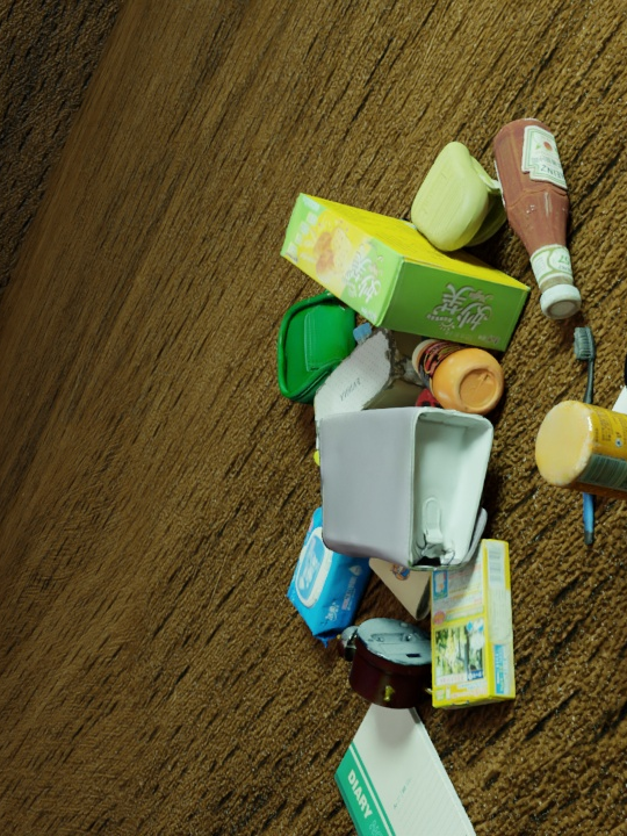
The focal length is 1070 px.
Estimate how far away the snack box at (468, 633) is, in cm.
95.3
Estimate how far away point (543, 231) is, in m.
0.93
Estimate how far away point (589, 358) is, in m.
0.88
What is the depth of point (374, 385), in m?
1.14
